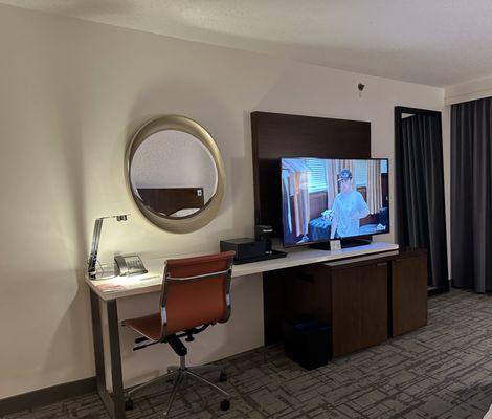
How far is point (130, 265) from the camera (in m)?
2.418
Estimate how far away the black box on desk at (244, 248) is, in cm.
274.8
